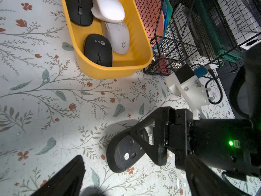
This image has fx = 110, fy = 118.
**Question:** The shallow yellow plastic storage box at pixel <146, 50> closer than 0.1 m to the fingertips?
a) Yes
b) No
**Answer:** b)

